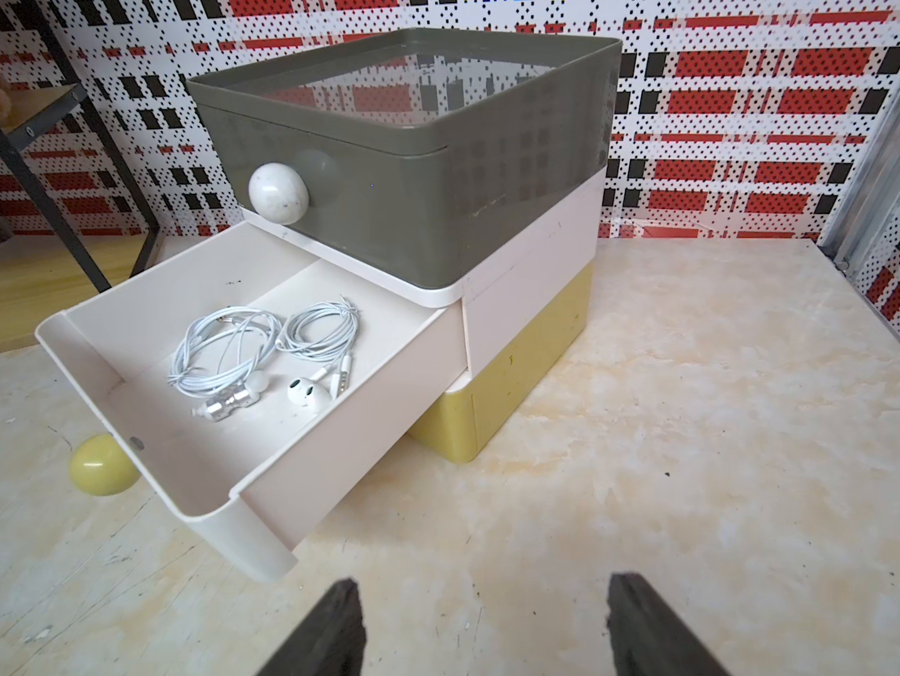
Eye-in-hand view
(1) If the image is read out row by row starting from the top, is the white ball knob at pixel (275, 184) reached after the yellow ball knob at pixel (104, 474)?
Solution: no
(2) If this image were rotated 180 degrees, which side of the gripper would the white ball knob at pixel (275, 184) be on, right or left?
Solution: right
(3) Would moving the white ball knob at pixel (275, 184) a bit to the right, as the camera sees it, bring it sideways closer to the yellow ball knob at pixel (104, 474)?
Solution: no
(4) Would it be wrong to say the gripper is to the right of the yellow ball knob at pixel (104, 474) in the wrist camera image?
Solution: no
